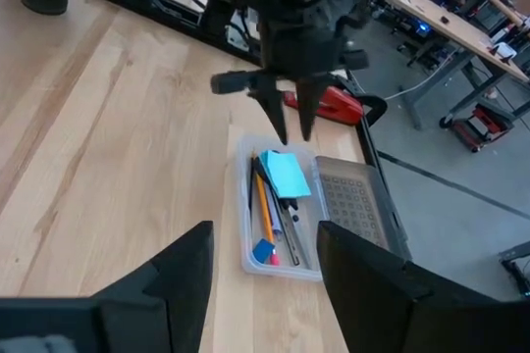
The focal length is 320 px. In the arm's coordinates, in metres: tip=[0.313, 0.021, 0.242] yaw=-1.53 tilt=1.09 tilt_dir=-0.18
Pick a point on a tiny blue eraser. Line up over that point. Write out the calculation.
Tiny blue eraser: at (264, 248)
Spot straight below the gripper: below the picture
Error right in the picture ≈ 0.131 m
Error up in the picture ≈ 0.130 m
Picture right, in the arm's axes = (cos(yaw), sin(yaw)) = (cos(-1.53), sin(-1.53)) = (0.041, -0.999)
Picture up, in the arm's axes = (-sin(yaw), cos(yaw)) = (0.999, 0.041)
Move = error right × picture right + error up × picture up = 0.131 × (0.041, -0.999) + 0.130 × (0.999, 0.041) = (0.135, -0.126) m
Target = tip + move = (0.313, 0.021) + (0.135, -0.126) = (0.448, -0.105) m
Distance to move = √(0.135² + (-0.126)²) = 0.185 m
Lined up before the move (within 0.02 m)? 0.185 ≥ 0.02, so no
